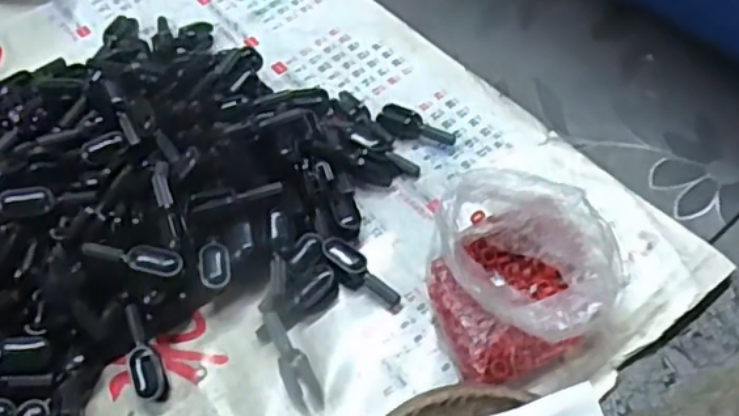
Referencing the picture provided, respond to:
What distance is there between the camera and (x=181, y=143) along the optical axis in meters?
0.354

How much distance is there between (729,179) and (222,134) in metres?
0.247

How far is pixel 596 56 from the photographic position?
41.3 cm

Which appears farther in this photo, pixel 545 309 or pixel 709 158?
pixel 709 158

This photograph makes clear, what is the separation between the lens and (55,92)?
15.45 inches

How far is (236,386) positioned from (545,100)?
0.220 meters

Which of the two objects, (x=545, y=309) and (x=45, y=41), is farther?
(x=45, y=41)

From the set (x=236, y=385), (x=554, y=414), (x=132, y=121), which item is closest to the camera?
(x=554, y=414)

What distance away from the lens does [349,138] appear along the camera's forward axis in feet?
1.229

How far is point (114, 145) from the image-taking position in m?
0.365

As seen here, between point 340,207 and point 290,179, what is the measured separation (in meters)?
0.028

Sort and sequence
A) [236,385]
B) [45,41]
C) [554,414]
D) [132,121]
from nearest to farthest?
[554,414] < [236,385] < [132,121] < [45,41]

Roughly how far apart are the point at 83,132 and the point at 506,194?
21.1 centimetres

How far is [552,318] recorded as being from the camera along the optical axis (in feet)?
0.944

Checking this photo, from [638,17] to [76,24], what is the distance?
1.120 feet

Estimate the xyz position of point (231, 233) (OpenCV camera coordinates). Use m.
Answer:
(-0.063, 0.012, 0.333)

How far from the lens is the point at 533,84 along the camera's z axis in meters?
0.402

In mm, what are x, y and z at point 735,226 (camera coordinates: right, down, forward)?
(171, 9, 341)

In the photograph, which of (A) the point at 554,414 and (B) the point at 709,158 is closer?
(A) the point at 554,414

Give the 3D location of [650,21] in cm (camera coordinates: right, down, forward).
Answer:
(16.1, -10.7, 41.8)

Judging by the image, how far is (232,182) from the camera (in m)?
0.347

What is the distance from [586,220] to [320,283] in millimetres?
119

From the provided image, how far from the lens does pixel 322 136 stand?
1.211 ft
